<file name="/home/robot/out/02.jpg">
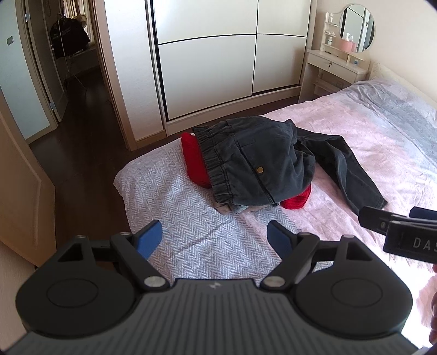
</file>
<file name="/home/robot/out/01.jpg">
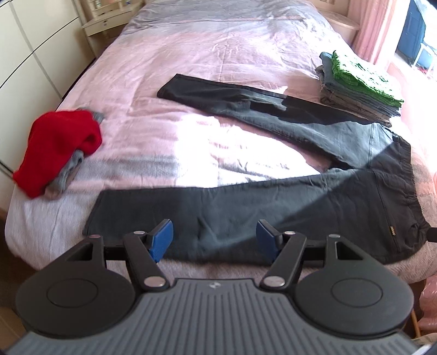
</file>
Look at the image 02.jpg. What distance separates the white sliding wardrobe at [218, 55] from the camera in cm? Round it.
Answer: 144cm.
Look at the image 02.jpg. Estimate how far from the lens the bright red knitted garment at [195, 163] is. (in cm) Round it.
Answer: 59cm.
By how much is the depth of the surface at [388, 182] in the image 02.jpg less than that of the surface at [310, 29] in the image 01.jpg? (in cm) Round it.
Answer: 31cm.
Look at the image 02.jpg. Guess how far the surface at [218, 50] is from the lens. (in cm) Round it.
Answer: 141cm.
